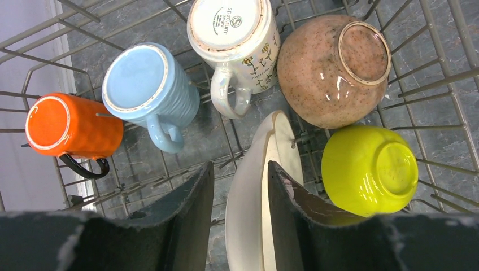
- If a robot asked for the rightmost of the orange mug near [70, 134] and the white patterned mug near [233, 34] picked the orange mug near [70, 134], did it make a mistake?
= yes
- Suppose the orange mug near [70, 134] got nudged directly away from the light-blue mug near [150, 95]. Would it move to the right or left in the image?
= left
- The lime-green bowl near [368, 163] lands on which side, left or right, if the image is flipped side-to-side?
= left
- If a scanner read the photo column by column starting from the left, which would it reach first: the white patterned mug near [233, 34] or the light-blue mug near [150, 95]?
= the light-blue mug
